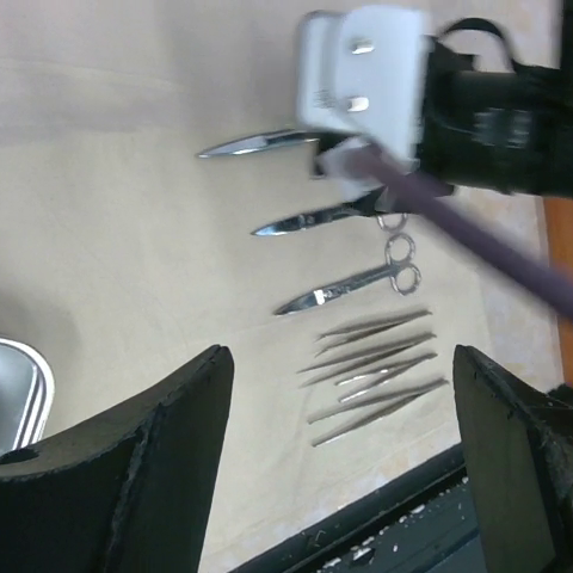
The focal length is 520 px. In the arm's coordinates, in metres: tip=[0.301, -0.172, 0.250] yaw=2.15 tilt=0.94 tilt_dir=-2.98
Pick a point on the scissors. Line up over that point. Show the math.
Scissors: at (327, 293)
Going straight down, the gripper lands at: (176, 303)
Gap right in the image ~ 0.116 m
Gap up in the image ~ 0.004 m
Image right, in the arm's axes = (cos(yaw), sin(yaw)) = (cos(2.15), sin(2.15)) = (-0.547, 0.837)
Image up, in the arm's axes = (-sin(yaw), cos(yaw)) = (-0.837, -0.547)
Move = gap right * image right + gap up * image up = 0.116 * (-0.547, 0.837) + 0.004 * (-0.837, -0.547) = (-0.067, 0.095) m
Target = tip + move = (0.301, -0.172) + (-0.067, 0.095) = (0.234, -0.077) m
Distance to move = sqrt((-0.067)**2 + 0.095**2) = 0.116 m
Lined up before moving (within 0.02 m)? 0.116 >= 0.02, so no
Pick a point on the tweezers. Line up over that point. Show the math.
Tweezers: at (405, 396)
Going straight down, the gripper lands at: (176, 303)
Gap right in the image ~ 0.195 m
Gap up in the image ~ -0.088 m
Image right, in the arm's axes = (cos(yaw), sin(yaw)) = (cos(2.15), sin(2.15)) = (-0.547, 0.837)
Image up, in the arm's axes = (-sin(yaw), cos(yaw)) = (-0.837, -0.547)
Move = gap right * image right + gap up * image up = 0.195 * (-0.547, 0.837) + (-0.088) * (-0.837, -0.547) = (-0.033, 0.211) m
Target = tip + move = (0.301, -0.172) + (-0.033, 0.211) = (0.268, 0.039) m
Distance to move = sqrt((-0.033)**2 + 0.211**2) = 0.214 m
Lined up before moving (within 0.02 m)? 0.214 >= 0.02, so no
